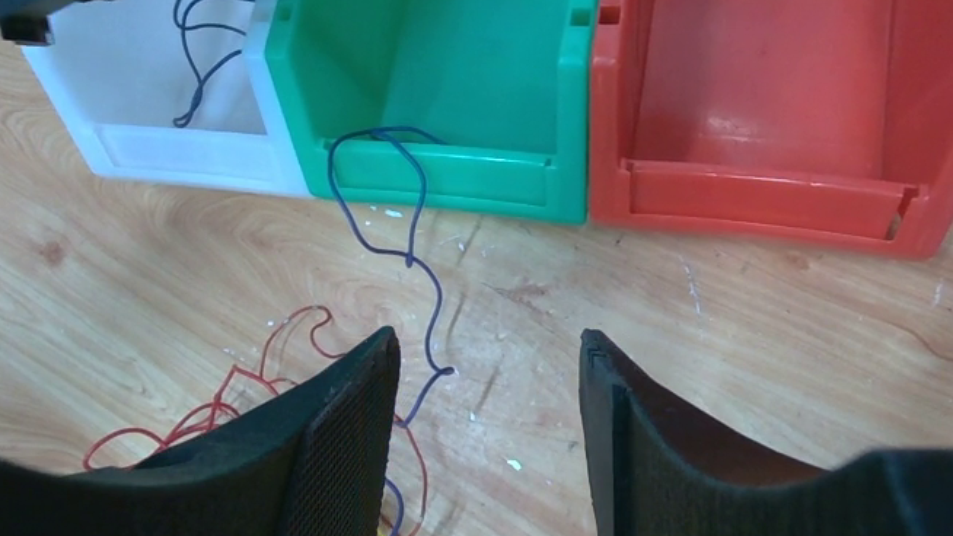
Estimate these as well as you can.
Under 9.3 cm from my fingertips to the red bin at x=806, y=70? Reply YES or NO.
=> NO
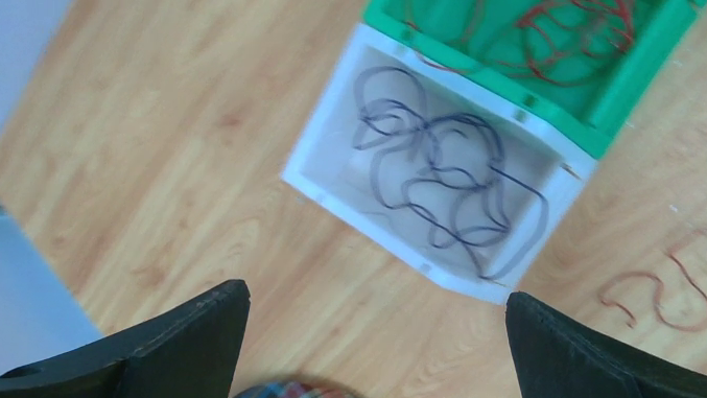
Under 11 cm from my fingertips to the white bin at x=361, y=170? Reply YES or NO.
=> NO
